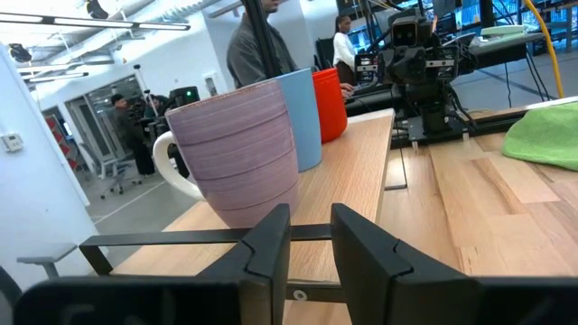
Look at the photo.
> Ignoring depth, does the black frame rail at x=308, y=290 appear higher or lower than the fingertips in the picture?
Lower.
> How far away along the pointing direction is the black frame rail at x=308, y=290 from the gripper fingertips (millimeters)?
27 millimeters.
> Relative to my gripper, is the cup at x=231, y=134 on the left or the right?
Left.
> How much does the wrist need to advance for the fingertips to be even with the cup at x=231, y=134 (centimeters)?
8.2 centimeters.
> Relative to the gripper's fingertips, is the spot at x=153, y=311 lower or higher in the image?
Lower.
